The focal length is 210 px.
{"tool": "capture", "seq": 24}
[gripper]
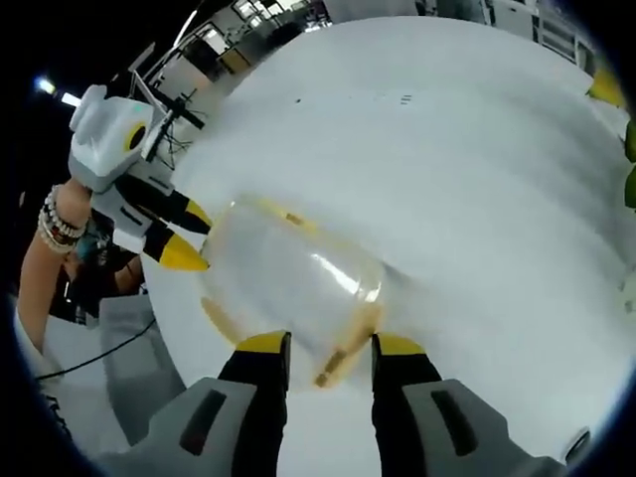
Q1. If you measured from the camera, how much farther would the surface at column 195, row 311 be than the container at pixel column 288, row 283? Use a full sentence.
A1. Behind the container at pixel column 288, row 283, at a greater camera distance, sits the surface at column 195, row 311, by 110 mm.

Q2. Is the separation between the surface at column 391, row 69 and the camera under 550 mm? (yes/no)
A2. Yes

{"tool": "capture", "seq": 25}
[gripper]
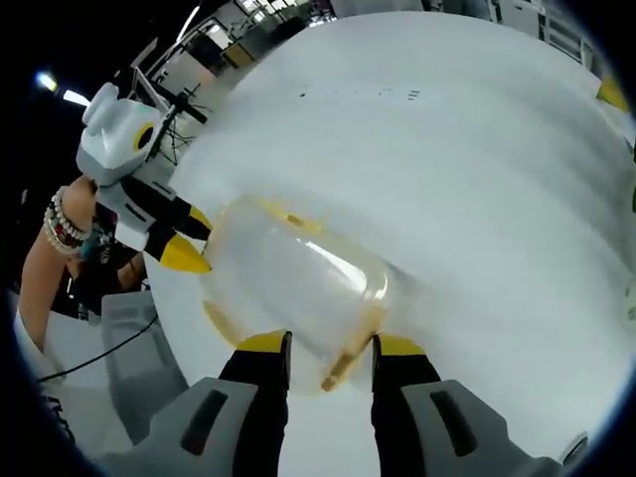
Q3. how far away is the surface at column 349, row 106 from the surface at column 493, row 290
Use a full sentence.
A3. distance from the surface at column 493, row 290 to the surface at column 349, row 106 is roughly 294 mm

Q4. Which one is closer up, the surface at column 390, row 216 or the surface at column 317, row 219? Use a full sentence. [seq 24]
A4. Between the surface at column 390, row 216 and the surface at column 317, row 219, the one closer to the camera is the surface at column 390, row 216.

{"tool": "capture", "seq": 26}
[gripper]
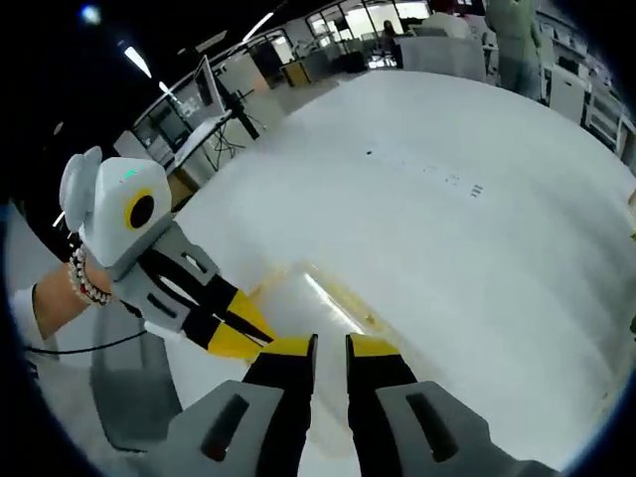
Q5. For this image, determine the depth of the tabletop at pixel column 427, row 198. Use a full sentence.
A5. In this image, the depth of the tabletop at pixel column 427, row 198 is roughly 268 mm.

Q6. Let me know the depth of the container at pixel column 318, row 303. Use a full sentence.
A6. From the lens, the container at pixel column 318, row 303 is about 250 mm away.

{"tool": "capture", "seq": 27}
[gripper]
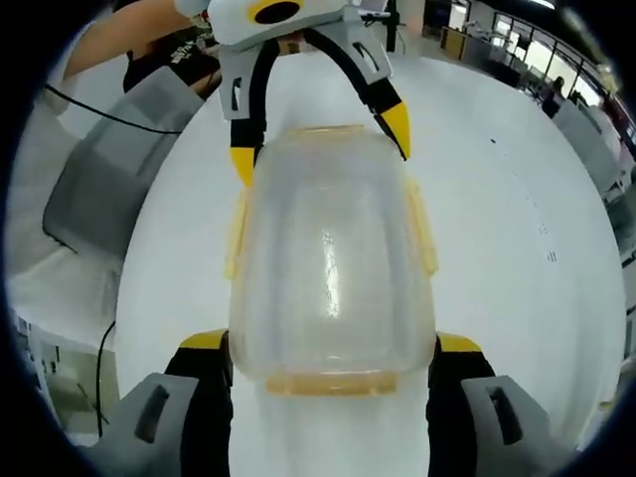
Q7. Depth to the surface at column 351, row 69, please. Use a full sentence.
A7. The surface at column 351, row 69 has a depth from the camera of 108 mm.

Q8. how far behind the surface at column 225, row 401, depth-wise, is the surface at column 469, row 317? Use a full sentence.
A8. The additional distance from the camera to the surface at column 469, row 317, beyond the surface at column 225, row 401, is 89 mm.

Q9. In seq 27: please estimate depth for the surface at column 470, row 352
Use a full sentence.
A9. From the lens, the surface at column 470, row 352 is about 69 mm away.

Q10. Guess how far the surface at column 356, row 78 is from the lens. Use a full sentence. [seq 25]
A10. The estimated depth of the surface at column 356, row 78 from the camera is 281 mm.

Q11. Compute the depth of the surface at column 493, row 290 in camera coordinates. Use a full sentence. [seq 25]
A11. Seen from the camera, the surface at column 493, row 290 lies at a depth of 132 mm.

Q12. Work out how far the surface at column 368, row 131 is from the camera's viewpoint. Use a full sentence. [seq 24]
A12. The camera is separated from the surface at column 368, row 131 by 243 mm.

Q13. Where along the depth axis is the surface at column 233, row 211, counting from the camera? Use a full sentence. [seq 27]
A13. The camera sees the surface at column 233, row 211 at a depth of 215 mm.

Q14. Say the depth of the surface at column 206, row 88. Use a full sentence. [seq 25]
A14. The estimated depth of the surface at column 206, row 88 from the camera is 3632 mm.

